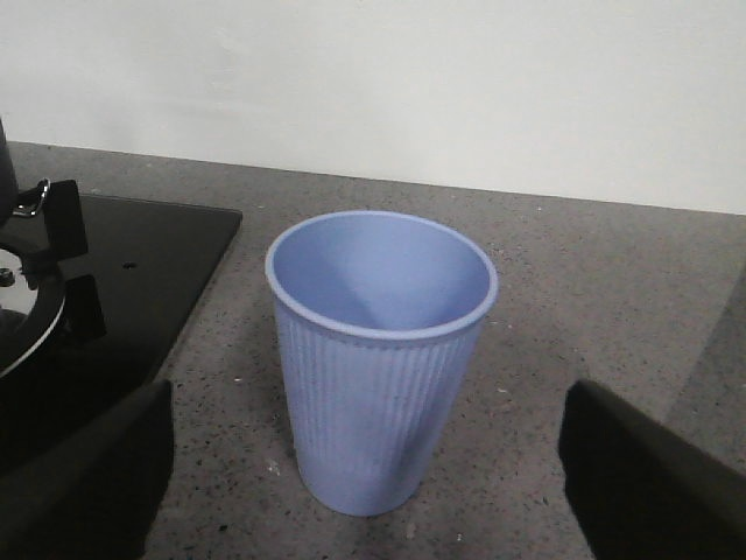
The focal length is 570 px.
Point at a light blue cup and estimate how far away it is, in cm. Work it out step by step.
Pixel: (385, 294)
Opposite edges: (371, 212), (417, 487)
Apparent span = √((417 − 371)² + (487 − 212)²) = 279 px
Actual span ≈ 11.7 cm
Depth = focal length × actual span ÷ apparent span = 570 × 11.7 ÷ 279 = 23.9 cm
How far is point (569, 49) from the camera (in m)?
0.457
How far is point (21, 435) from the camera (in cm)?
25.2
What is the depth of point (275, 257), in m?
0.206
